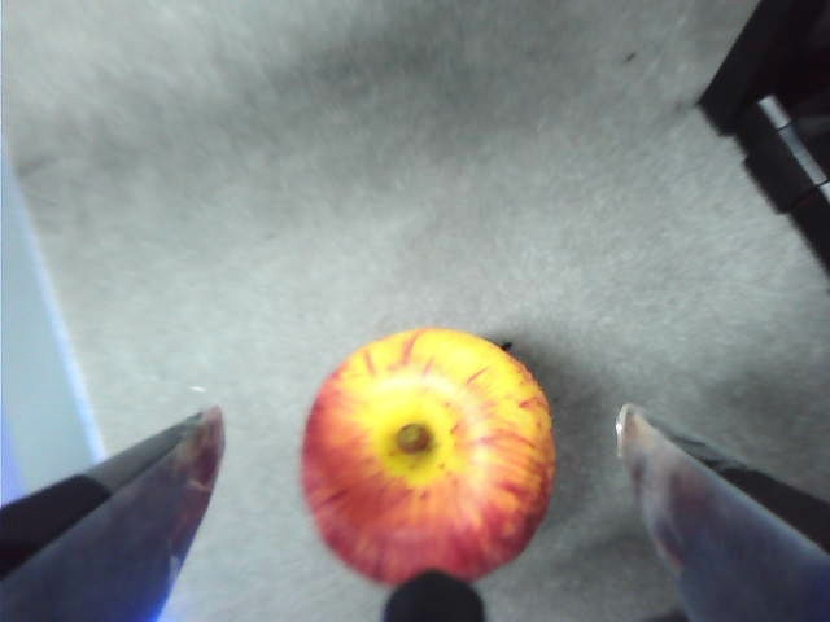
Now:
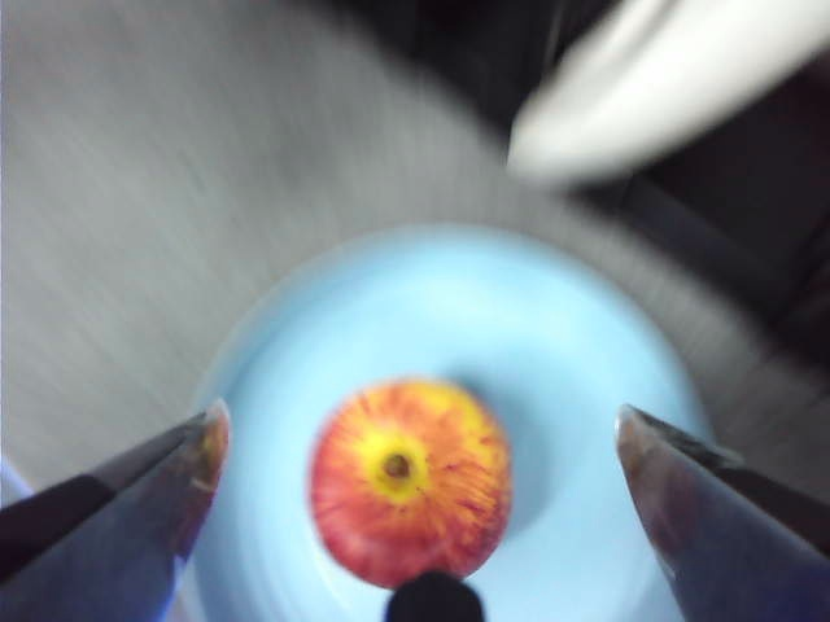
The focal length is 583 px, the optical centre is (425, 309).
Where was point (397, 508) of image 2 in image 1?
moved
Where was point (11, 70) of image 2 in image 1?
[309, 81]
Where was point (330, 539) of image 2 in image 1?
moved
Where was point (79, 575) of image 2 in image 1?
on the gripper
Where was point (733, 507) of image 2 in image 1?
on the gripper
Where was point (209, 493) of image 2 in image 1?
on the gripper
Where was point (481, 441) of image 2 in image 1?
moved
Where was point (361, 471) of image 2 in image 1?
moved
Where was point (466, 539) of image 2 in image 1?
moved
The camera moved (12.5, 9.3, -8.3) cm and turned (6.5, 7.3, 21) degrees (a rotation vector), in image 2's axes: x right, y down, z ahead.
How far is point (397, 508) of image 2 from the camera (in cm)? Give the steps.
In image 1: it moved, so can't triangulate
Depth ≈ 17.3 cm
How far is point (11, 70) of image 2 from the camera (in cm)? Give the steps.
In image 1: (309, 81)
Lens distortion: small
Without the rotation = (309, 81) rotated by (-6.5, -7.3, -21) degrees = (172, 215)
Parallax in x = 172 − 11 = 161 px
Pixels from centre = 172 − 425 = -253 px
Depth = (focal length × move right − pixels from centre × move ahead) / parallax = (583 × 12.5 − (-253) × (-8.3)) / 161 = (7287.5 − 2099.9) / 161 = 5187.6 / 161 = 32.2 cm
